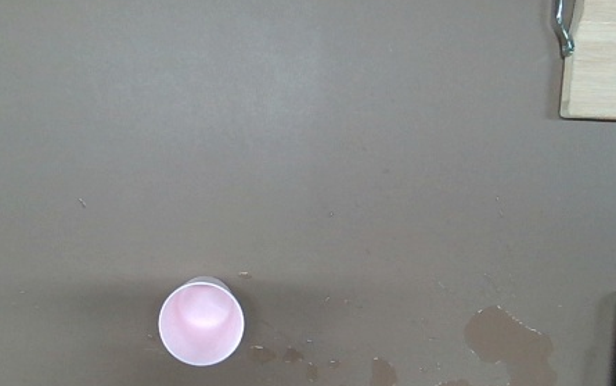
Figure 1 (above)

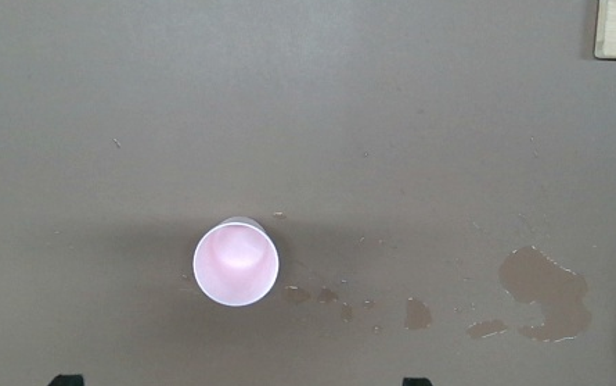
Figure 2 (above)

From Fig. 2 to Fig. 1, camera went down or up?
Up
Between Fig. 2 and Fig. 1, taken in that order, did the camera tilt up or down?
Up
